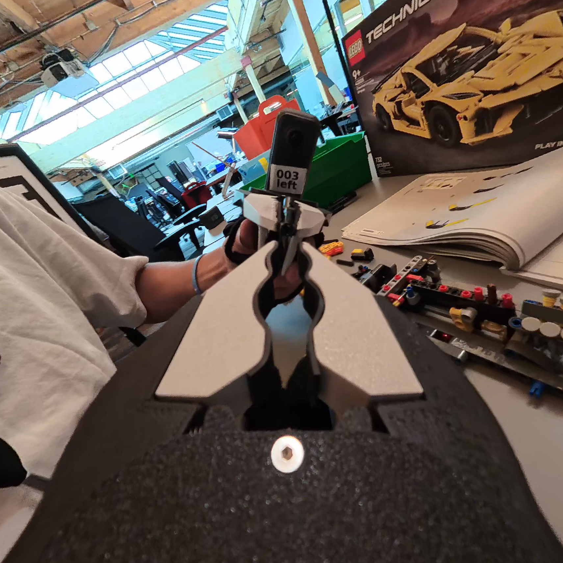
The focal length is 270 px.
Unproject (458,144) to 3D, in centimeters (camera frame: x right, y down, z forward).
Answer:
(27.9, -21.5, 39.3)

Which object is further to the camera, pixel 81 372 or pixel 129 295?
pixel 129 295

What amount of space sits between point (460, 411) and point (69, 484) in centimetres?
8.0

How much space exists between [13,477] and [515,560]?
0.826 ft

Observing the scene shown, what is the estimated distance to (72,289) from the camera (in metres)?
0.348

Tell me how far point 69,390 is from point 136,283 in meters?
0.210

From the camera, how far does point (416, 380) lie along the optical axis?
0.066 m

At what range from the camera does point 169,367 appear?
7.3 centimetres

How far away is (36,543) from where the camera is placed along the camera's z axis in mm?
46

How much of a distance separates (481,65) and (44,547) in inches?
20.07

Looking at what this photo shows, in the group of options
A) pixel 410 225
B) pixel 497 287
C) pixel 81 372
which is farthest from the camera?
pixel 410 225

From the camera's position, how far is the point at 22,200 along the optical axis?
340 millimetres

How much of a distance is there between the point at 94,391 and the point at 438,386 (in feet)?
0.950

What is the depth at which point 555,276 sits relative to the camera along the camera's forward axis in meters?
0.193

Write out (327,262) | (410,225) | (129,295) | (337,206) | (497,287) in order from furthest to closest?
(337,206) > (129,295) > (410,225) > (497,287) > (327,262)

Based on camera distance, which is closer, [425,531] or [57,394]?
[425,531]

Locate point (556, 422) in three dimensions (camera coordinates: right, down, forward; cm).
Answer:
(14.4, 7.3, 13.5)

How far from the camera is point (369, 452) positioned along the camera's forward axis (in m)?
0.050

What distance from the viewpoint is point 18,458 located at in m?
0.183

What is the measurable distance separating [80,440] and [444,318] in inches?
9.33

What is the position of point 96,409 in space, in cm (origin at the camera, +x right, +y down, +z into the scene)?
(-4.2, 2.9, 6.4)

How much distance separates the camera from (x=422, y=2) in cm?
32.8

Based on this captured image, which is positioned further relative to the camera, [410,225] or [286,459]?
[410,225]
